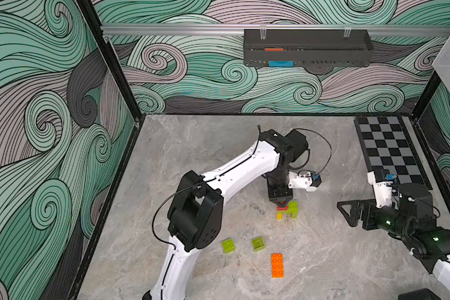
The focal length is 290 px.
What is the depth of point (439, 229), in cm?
61.6
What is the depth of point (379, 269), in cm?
84.1
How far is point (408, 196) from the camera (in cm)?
61.4
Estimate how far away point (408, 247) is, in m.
0.613
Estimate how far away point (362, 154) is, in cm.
110.4
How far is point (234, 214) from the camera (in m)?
0.948
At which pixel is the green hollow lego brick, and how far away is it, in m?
(258, 244), 0.870 m
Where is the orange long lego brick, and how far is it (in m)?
(277, 262), 0.849 m
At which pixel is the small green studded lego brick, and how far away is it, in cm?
(228, 245), 86.8 cm
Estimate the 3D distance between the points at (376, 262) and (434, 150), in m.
0.564
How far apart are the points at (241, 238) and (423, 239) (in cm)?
51.2
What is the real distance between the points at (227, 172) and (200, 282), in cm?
43.0
